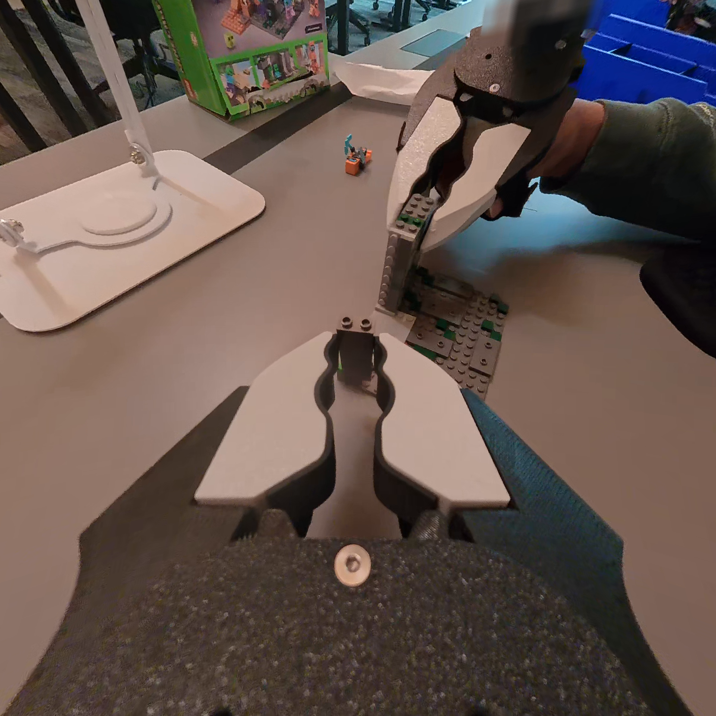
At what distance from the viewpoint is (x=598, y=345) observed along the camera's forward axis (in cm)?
23.8

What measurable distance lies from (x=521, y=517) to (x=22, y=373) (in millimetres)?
288

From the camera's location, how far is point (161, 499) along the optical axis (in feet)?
0.203

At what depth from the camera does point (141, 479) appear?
0.065 m

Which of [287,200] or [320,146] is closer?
[287,200]

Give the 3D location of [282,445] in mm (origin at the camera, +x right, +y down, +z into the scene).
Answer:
(-19, 22, 74)

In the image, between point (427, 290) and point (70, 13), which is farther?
point (70, 13)

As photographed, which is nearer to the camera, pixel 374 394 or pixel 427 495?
pixel 427 495

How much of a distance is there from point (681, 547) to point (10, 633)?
1.102 ft

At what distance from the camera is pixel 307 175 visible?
340mm

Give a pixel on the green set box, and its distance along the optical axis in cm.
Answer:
(259, 55), 37.6 cm

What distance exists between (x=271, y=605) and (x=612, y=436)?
9.41 inches

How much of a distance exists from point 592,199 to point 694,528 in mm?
263

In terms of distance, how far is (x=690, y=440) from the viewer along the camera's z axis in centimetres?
20.0

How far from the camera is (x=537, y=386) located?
0.215 metres

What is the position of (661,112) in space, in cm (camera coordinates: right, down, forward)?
(23.3, -18.8, 23.1)

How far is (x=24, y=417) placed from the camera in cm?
18.2

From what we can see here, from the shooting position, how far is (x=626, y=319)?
0.835 feet

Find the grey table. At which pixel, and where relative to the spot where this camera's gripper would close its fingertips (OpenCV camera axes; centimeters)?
(271, 271), offset (-7.3, -6.5, 11.5)
